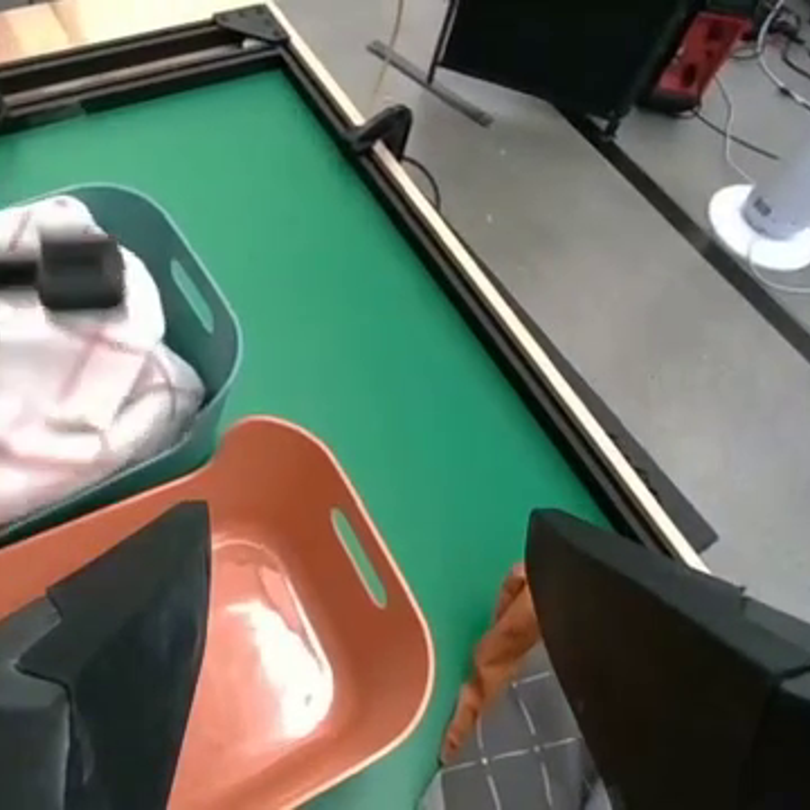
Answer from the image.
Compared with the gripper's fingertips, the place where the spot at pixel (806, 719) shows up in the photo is lower.
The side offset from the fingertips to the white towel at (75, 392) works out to 14.6 cm to the left.
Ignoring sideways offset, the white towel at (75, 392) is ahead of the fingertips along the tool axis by 30.2 cm.
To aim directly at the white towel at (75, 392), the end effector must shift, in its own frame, down.
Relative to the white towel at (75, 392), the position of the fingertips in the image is lower.
